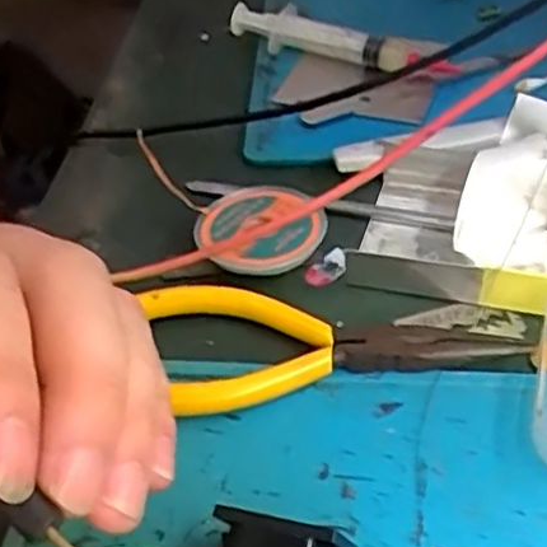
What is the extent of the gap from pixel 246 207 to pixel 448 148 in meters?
0.081

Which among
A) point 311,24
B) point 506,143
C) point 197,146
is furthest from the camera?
point 311,24

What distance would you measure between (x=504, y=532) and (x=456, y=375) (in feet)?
0.170

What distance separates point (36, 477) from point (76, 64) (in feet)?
5.231

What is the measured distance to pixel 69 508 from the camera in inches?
5.94

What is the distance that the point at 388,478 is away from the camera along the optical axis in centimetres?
22.1

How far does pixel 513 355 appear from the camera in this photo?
0.797 feet

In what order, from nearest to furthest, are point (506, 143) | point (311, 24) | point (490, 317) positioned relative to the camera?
point (490, 317) → point (506, 143) → point (311, 24)

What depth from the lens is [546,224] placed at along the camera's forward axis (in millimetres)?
286

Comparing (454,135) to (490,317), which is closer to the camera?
(490,317)

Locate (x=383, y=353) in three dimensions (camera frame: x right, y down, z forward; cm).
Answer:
(3.4, 2.4, 24.6)

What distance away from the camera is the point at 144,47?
0.409 metres

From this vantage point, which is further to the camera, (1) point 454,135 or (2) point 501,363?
(1) point 454,135

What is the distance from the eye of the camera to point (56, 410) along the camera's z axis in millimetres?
156

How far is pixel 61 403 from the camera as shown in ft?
0.512

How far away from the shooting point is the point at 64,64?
165.1cm

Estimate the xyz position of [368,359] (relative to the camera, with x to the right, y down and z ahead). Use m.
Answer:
(0.029, 0.026, 0.247)

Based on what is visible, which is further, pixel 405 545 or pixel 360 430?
pixel 360 430

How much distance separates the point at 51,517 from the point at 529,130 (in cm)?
23.0

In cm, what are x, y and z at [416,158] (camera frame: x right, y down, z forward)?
(5.5, -4.4, 31.3)

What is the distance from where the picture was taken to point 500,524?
0.208 meters

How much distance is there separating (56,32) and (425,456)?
62.99 inches

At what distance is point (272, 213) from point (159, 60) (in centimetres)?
15.0
